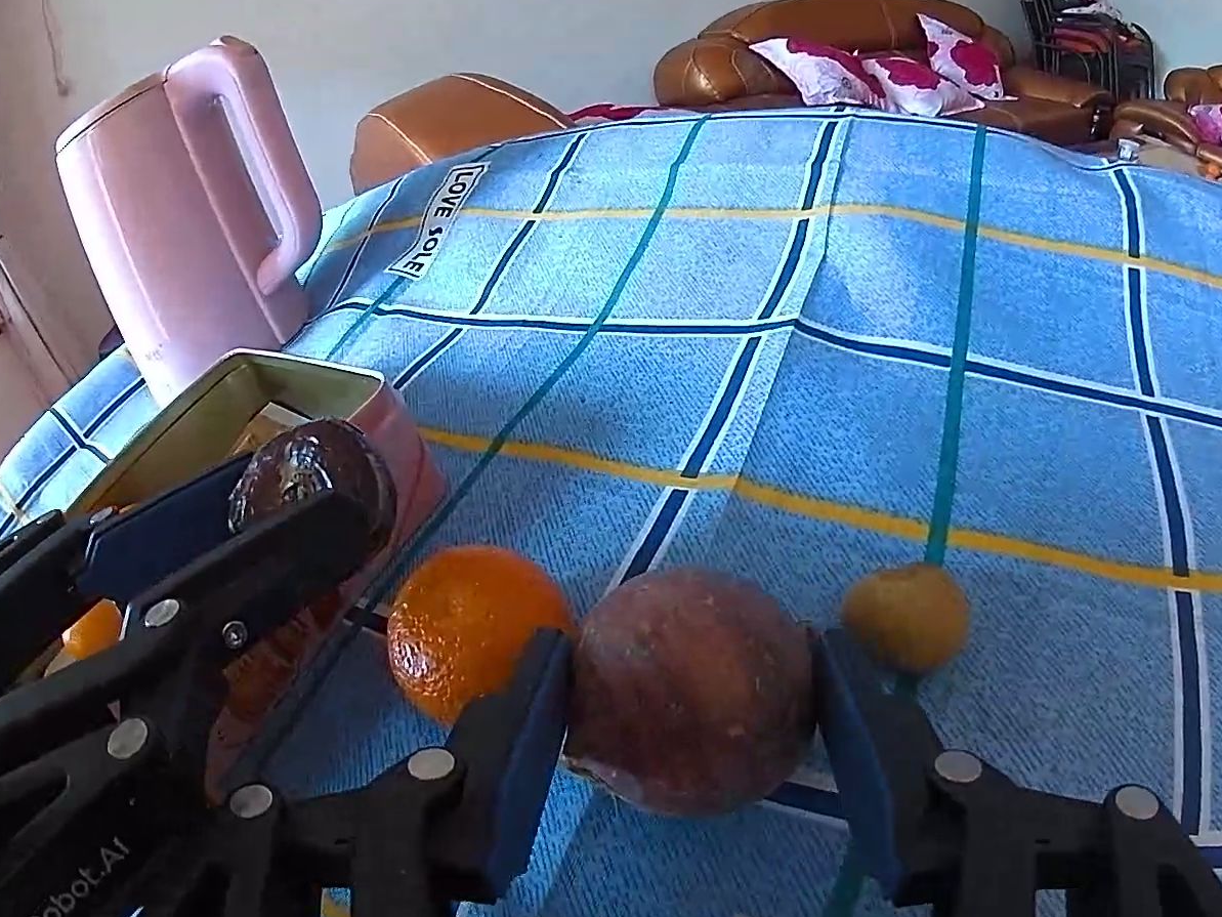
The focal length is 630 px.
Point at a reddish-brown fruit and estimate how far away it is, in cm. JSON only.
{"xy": [690, 684], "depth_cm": 9.6}
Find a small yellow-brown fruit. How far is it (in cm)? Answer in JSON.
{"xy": [904, 615], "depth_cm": 12.9}
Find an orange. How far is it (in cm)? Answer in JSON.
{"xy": [471, 630], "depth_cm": 12.9}
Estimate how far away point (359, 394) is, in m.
0.204
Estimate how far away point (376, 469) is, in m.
0.124
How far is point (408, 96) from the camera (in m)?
1.057
